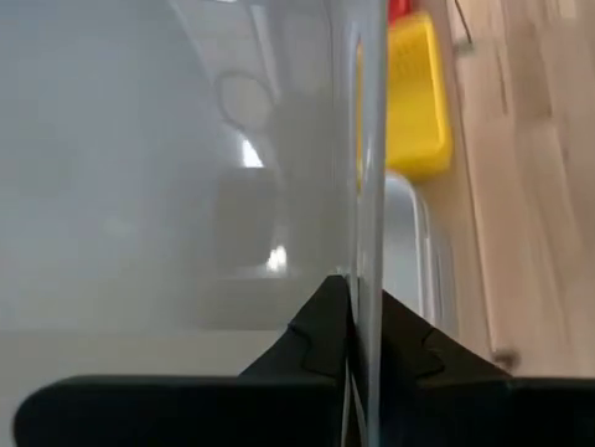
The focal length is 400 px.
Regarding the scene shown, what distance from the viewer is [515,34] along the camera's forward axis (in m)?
0.495

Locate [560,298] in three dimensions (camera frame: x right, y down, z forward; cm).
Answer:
(26.8, 7.6, 39.1)

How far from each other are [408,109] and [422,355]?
0.325 meters

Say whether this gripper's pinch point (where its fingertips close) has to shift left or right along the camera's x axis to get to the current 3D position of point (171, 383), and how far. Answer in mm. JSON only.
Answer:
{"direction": "left", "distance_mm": 27}

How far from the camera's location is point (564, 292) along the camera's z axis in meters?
0.390

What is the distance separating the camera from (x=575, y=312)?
1.247ft

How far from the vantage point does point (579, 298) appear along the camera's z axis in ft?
1.251

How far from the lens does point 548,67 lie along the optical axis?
1.506ft

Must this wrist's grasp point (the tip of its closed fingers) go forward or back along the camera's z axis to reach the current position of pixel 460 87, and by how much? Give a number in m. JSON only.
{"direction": "forward", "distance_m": 0.413}

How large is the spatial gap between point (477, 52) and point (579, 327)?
0.361 meters

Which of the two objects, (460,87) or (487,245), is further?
(460,87)

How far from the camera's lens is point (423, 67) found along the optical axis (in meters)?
0.351

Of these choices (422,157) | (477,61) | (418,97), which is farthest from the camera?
(477,61)

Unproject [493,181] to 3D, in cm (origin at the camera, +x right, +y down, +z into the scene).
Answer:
(23.3, -4.9, 46.3)

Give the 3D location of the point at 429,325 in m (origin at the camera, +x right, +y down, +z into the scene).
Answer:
(0.025, 0.019, 0.074)

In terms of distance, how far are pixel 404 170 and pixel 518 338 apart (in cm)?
23.4

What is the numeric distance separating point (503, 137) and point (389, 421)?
1.585ft

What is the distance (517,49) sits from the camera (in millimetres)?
489

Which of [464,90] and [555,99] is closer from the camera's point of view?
[555,99]

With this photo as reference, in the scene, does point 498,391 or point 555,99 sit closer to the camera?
point 498,391

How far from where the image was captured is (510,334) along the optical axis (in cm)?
41.0

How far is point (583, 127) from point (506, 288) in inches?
7.68

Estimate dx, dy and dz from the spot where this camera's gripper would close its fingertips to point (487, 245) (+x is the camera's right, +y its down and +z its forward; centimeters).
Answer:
(20.2, 0.5, 33.9)

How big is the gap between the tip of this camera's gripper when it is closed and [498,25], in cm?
55.1

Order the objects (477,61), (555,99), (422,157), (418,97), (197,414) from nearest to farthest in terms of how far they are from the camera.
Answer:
(197,414), (422,157), (418,97), (555,99), (477,61)

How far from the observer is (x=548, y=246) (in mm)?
410

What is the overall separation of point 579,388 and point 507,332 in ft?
1.440
